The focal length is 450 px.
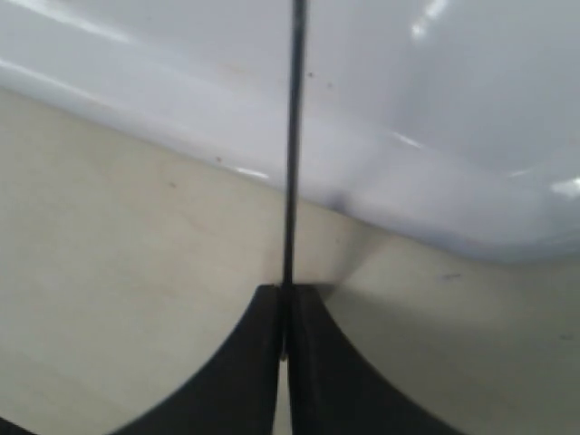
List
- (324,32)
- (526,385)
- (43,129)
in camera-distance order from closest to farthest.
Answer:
(324,32) < (43,129) < (526,385)

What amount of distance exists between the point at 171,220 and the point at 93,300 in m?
0.041

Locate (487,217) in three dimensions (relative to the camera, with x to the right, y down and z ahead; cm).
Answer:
(4.3, 0.4, 9.8)

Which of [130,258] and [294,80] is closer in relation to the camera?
[294,80]

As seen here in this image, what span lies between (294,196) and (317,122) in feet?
0.064

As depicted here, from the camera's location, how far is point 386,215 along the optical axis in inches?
3.98

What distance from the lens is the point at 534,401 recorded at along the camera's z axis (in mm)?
133

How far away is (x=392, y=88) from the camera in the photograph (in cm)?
9.1

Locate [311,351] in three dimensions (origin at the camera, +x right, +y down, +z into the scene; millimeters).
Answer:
(4, 28, 83)

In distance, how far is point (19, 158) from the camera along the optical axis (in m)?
0.112

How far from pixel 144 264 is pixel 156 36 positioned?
6.3cm

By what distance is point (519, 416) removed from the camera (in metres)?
0.137

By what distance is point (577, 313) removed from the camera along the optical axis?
0.378 ft

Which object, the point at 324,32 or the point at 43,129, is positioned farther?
the point at 43,129

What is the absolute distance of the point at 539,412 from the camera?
0.443 feet

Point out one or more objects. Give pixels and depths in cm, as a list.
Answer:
- skewer (292, 136): 9.5 cm
- tray (435, 109): 9.2 cm
- desk (137, 273): 12.7 cm

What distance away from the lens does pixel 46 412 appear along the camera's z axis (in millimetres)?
168

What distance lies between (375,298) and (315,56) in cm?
6.6
